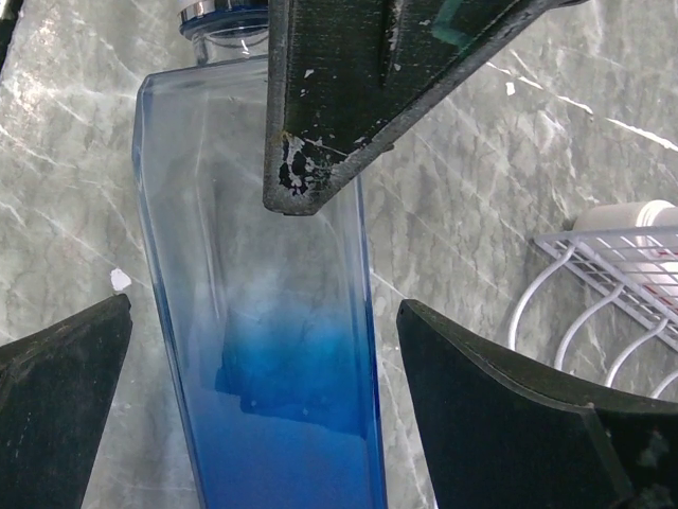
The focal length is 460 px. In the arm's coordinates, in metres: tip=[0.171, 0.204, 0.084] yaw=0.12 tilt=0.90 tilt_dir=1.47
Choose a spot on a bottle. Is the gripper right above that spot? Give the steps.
Bottle: at (262, 281)
Going straight down, the gripper lands at: (260, 310)
Error right in the image ≈ -0.005 m
Error up in the image ≈ 0.012 m
Image right, in the arm's axes = (cos(yaw), sin(yaw)) = (cos(0.12), sin(0.12)) = (0.993, 0.120)
Image up, in the arm's axes = (-sin(yaw), cos(yaw)) = (-0.120, 0.993)
Move = error right × image right + error up × image up = -0.005 × (0.993, 0.120) + 0.012 × (-0.120, 0.993) = (-0.006, 0.011) m
Target = tip + move = (0.171, 0.204) + (-0.006, 0.011) = (0.165, 0.215) m
Distance to move = √((-0.006)² + 0.011²) = 0.013 m
Lined up (within 0.02 m)? 0.013 < 0.02, so yes
